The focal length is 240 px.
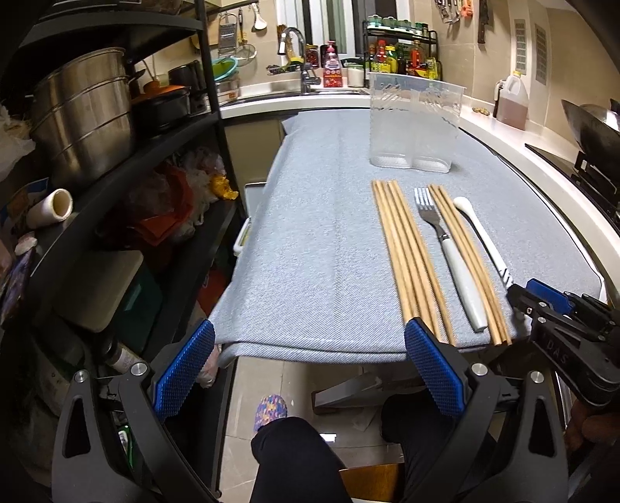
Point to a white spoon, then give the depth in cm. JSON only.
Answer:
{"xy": [481, 232], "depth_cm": 22.7}

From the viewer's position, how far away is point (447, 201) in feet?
0.888

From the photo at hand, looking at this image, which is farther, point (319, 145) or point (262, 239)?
point (319, 145)

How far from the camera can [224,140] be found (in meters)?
0.803

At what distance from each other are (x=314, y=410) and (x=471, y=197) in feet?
2.658

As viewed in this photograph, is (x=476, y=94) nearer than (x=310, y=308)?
No

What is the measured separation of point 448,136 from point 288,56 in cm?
102.7

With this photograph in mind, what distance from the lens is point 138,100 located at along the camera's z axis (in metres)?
0.447

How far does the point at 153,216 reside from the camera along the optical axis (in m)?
0.590

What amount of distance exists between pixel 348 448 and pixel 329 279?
82.0 centimetres

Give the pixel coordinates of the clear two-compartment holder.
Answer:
(415, 124)

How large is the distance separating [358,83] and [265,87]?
53.2 cm

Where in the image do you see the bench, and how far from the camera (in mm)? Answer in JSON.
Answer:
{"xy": [310, 232], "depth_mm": 242}

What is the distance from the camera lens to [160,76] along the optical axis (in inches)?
27.19

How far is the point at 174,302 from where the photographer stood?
573mm

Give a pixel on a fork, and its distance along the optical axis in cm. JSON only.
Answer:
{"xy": [452, 252], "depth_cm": 19.7}

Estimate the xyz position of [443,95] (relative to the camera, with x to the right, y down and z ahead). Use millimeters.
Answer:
(199, -235, 259)

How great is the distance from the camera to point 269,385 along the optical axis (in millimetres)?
827

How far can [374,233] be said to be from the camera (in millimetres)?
237

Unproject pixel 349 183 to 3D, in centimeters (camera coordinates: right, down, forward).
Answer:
(5.4, -9.4, 31.6)

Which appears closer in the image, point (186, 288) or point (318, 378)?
point (186, 288)
